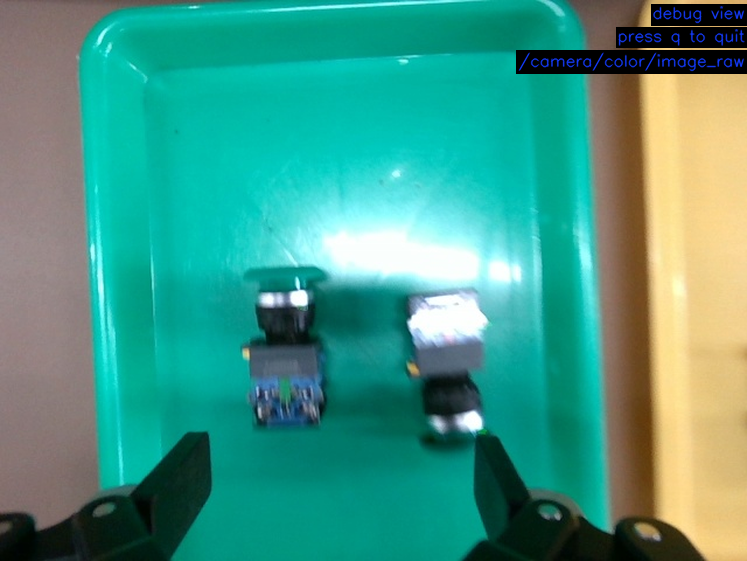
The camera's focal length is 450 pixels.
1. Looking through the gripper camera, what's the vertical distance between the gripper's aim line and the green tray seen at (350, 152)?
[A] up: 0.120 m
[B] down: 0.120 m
A
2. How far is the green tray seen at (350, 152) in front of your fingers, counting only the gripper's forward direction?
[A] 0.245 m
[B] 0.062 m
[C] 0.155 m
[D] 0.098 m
D
